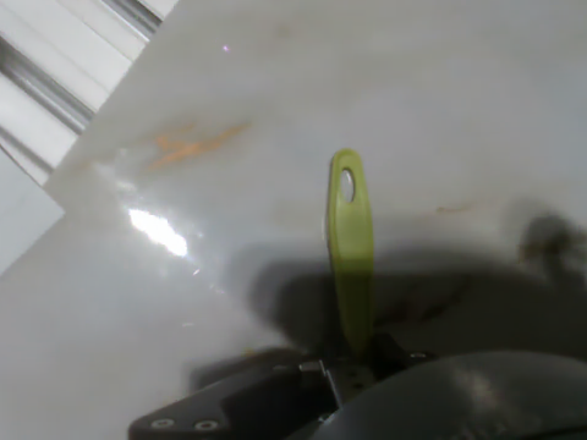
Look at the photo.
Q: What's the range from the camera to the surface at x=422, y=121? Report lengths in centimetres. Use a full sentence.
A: Along the camera's viewing axis, the surface at x=422, y=121 is 23.0 cm out.
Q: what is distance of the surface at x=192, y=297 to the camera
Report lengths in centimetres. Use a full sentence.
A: The distance between the lens and the surface at x=192, y=297 is 21.1 cm.
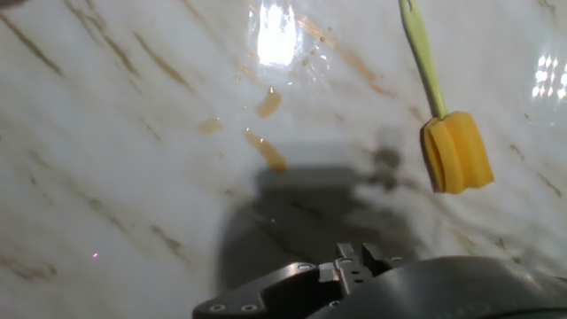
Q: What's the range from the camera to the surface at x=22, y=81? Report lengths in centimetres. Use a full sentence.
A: Along the camera's viewing axis, the surface at x=22, y=81 is 40.2 cm out.
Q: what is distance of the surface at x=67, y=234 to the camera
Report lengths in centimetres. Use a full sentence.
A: The distance between the lens and the surface at x=67, y=234 is 42.5 cm.
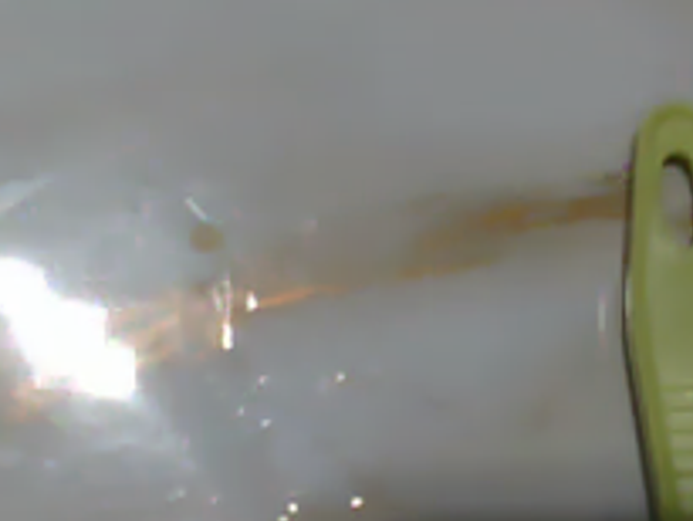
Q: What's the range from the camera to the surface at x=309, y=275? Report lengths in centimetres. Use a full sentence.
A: Along the camera's viewing axis, the surface at x=309, y=275 is 21.9 cm out.
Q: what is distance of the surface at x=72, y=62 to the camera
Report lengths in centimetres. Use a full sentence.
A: The distance between the lens and the surface at x=72, y=62 is 22.0 cm.
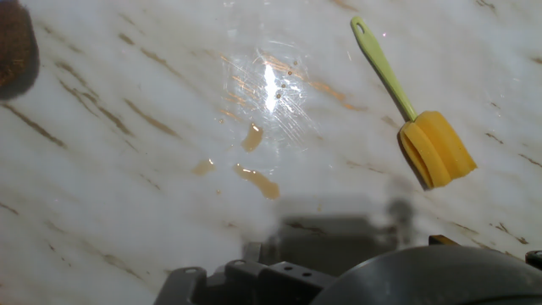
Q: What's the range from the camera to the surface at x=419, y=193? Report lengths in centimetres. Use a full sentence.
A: Along the camera's viewing axis, the surface at x=419, y=193 is 42.8 cm out.
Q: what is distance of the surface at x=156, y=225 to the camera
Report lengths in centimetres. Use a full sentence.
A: The distance between the lens and the surface at x=156, y=225 is 42.9 cm.
